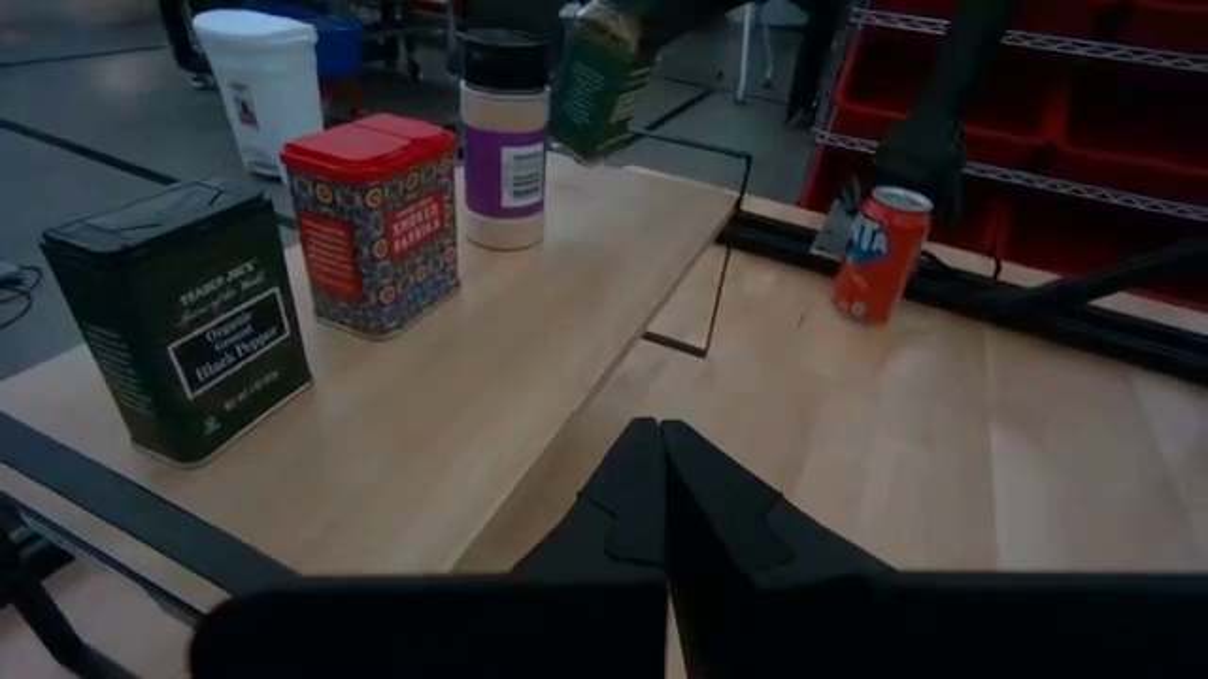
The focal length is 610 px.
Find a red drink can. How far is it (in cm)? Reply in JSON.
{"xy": [891, 227], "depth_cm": 56.4}
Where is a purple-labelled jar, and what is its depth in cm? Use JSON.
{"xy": [504, 55], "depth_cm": 30.1}
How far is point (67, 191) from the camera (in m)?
2.437
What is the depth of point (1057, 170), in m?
1.811
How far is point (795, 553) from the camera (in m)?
0.062
